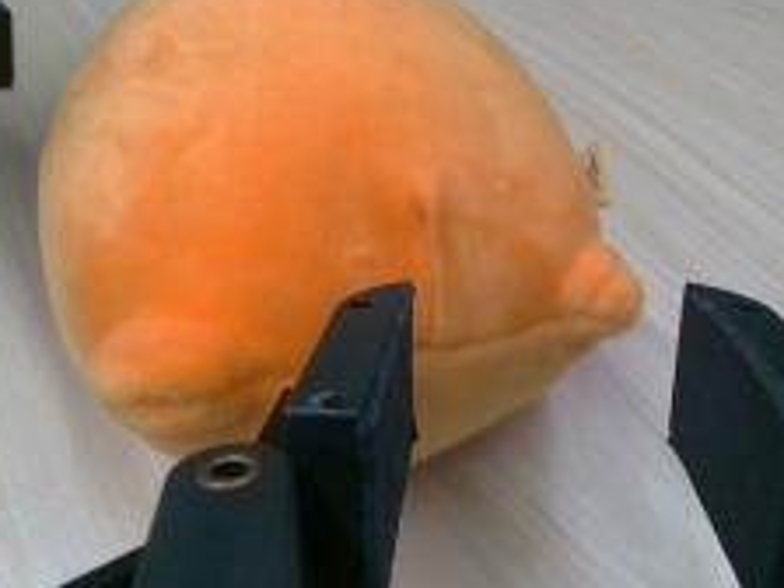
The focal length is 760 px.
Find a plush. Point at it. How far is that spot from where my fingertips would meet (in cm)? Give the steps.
Where the fingertips would meet: at (531, 331), depth ≈ 11.2 cm
Plush: at (309, 152), depth ≈ 13.6 cm
Ahead = object depth - fingertip depth = 13.6 - 11.2 = 2.4 cm
Right of the fingertips ≈ -3.8 cm
Down from the fingertips ≈ -3.1 cm
Total distance = √(ahead² + right² + down²) = √(2.4² + (-3.8)² + (-3.1)²) = 5.5 cm
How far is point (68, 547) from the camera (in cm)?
18.4
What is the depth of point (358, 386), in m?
0.073
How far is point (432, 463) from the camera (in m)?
0.204
